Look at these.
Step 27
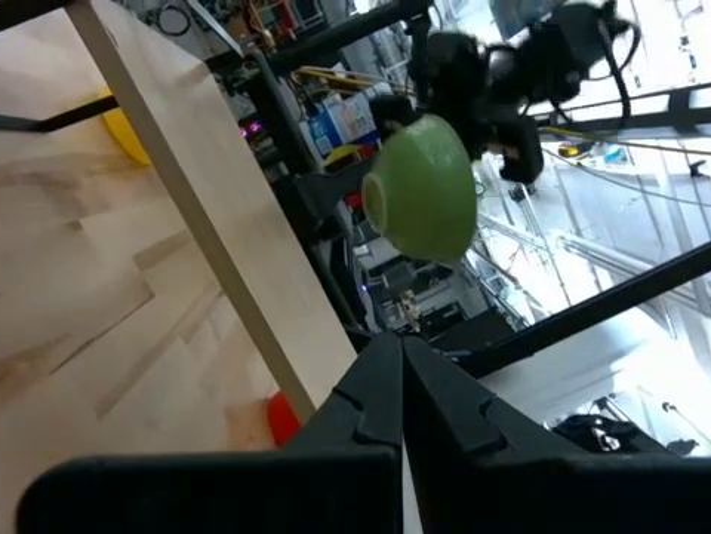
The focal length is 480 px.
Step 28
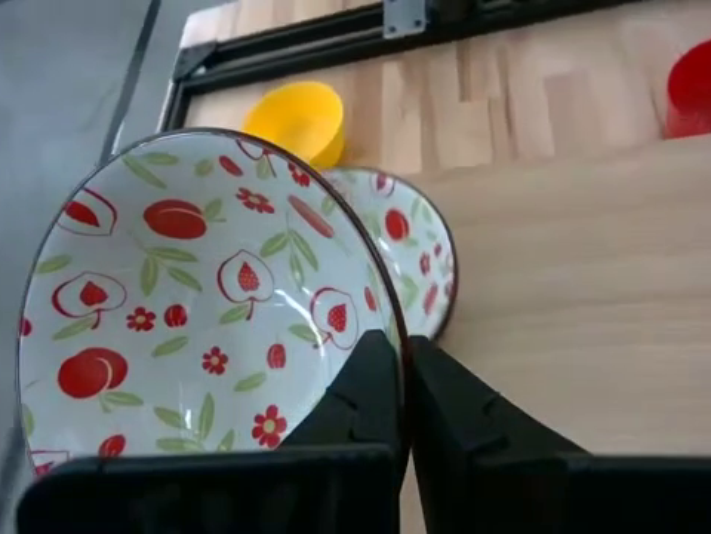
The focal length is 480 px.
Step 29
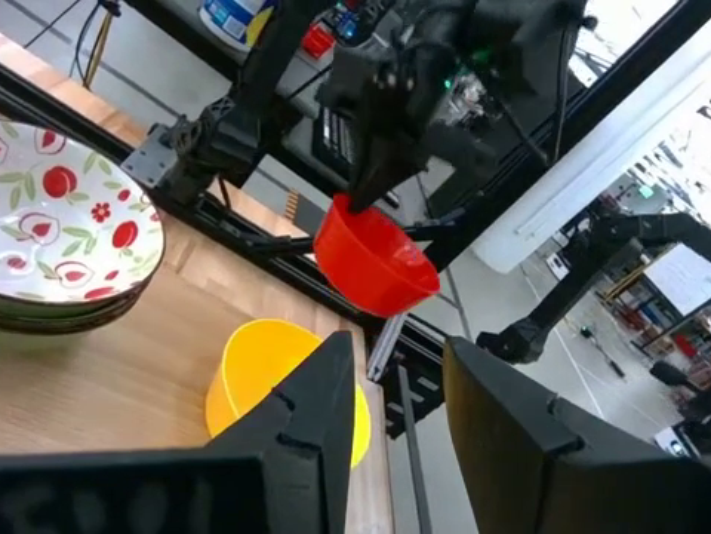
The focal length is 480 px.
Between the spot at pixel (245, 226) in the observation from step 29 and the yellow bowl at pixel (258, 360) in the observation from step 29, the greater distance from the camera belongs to the spot at pixel (245, 226) in the observation from step 29.
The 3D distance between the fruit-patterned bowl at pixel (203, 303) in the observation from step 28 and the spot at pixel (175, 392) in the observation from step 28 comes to 2.8 cm.
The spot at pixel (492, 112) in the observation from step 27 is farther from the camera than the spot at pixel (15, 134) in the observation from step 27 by 7.1 cm.
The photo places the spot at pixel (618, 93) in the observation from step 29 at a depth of 58.4 cm.
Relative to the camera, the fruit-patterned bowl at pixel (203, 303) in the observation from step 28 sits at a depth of 15.2 cm.
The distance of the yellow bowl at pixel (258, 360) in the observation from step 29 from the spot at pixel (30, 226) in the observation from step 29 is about 16.8 cm.
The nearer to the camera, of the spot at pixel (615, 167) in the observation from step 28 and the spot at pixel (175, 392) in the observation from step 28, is the spot at pixel (175, 392) in the observation from step 28.
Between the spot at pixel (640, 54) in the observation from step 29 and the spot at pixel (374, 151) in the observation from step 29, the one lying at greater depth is the spot at pixel (640, 54) in the observation from step 29.
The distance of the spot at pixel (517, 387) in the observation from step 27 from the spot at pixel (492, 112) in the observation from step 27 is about 305.7 cm.
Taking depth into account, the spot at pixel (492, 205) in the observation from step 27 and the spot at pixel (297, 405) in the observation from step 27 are 361.1 cm apart.
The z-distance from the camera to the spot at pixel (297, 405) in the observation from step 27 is 25.7 cm.
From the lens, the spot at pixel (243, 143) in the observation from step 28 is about 12.6 cm away.
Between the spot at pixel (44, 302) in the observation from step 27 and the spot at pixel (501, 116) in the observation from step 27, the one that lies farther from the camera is the spot at pixel (501, 116) in the observation from step 27.
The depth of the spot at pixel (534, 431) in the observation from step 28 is 6.4 cm.
